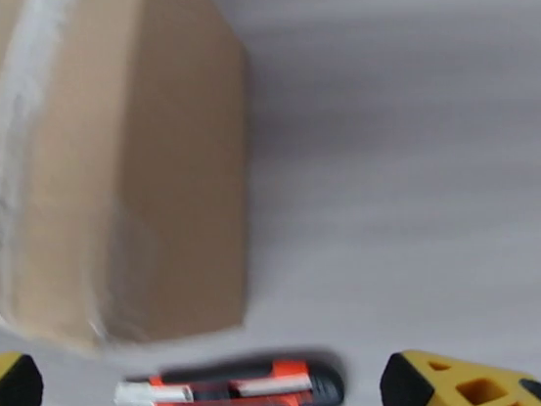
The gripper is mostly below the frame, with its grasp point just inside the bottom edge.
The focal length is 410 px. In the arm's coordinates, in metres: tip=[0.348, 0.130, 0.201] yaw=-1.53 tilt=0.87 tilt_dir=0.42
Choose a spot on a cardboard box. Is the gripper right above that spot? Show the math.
Cardboard box: pixel (93, 229)
Where the gripper would land: (333, 329)
Gap right in the picture ≈ -0.064 m
Gap up in the picture ≈ 0.047 m
Picture right, in the arm's axes = (cos(yaw), sin(yaw)) = (cos(-1.53), sin(-1.53)) = (0.041, -0.999)
Picture up, in the arm's axes = (-sin(yaw), cos(yaw)) = (0.999, 0.041)
Move = gap right * picture right + gap up * picture up = -0.064 * (0.041, -0.999) + 0.047 * (0.999, 0.041) = (0.044, 0.066) m
Goal = tip + move = (0.348, 0.130) + (0.044, 0.066) = (0.392, 0.196) m
Distance to move = sqrt(0.044^2 + 0.066^2) = 0.079 m
Lined up (within 0.02 m)? 0.079 >= 0.02, so no
